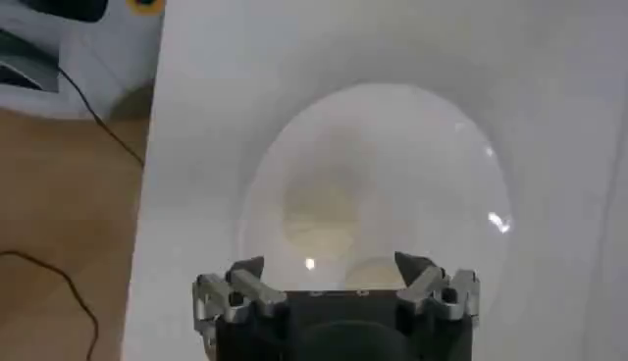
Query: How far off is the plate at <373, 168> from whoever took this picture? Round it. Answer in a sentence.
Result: The camera depth at the plate at <373, 168> is 0.35 m.
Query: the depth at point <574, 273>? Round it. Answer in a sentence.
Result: The distance between the lens and point <574, 273> is 0.43 m.
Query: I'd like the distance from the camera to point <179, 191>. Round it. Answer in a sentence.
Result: The depth of point <179, 191> is 0.32 m.
